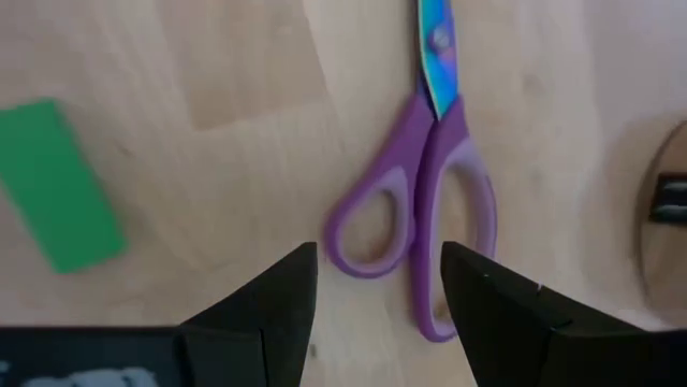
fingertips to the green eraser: 10 cm
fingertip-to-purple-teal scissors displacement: 2 cm to the right, then 0 cm up, then 3 cm forward
